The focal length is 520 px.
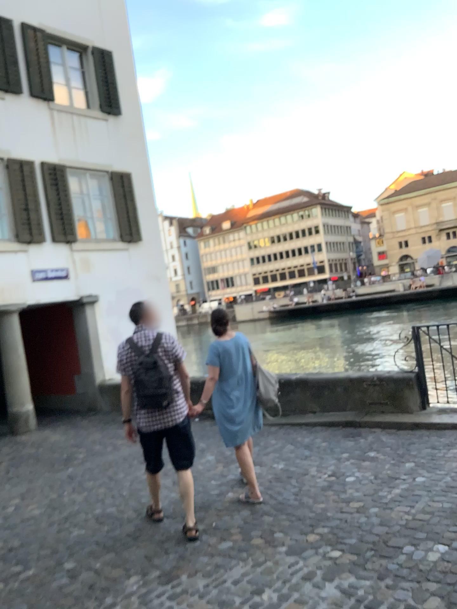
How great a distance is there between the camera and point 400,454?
4.95 meters

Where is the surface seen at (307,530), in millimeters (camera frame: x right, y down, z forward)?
(535, 1563, 3457)

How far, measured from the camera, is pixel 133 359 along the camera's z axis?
368 cm

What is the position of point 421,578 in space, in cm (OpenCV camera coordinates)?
(102, 147, 270)

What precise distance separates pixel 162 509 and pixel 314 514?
4.15 feet

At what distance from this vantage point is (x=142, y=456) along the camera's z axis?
3900 millimetres

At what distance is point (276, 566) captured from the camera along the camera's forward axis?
3027mm

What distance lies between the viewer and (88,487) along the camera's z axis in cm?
498

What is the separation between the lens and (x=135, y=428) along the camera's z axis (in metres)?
3.73

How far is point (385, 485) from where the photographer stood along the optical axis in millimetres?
4129

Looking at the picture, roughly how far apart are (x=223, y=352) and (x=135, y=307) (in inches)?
33.2

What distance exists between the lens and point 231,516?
3895 mm

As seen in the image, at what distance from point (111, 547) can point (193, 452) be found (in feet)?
2.82

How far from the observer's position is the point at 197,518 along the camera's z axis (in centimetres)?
393

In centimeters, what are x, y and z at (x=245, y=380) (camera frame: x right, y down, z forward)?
(15, 68, 425)
